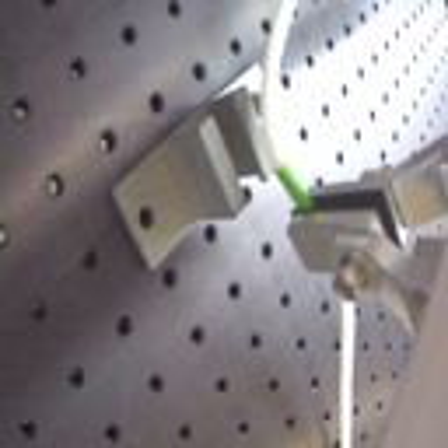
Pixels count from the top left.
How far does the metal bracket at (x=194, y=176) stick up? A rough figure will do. approx. 29 mm
